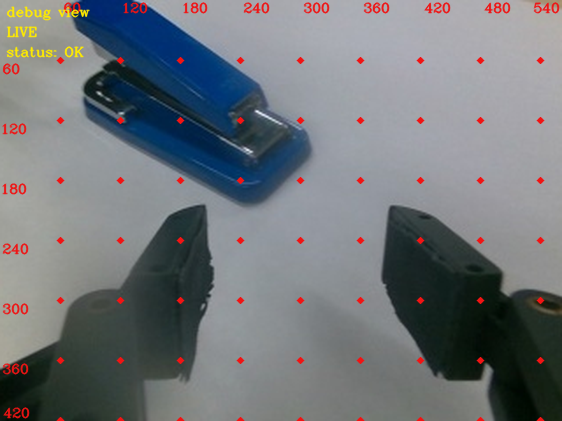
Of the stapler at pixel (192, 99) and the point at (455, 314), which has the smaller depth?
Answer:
The point at (455, 314).
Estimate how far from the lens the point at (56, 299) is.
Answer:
~0.145 m.
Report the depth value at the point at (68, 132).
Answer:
~0.210 m.
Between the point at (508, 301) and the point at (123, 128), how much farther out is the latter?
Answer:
~0.127 m.
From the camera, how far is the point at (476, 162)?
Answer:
~0.180 m.
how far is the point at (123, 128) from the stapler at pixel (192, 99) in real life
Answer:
~0.053 m.
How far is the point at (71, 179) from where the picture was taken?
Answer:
~0.186 m.
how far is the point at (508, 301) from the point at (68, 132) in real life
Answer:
~0.223 m.
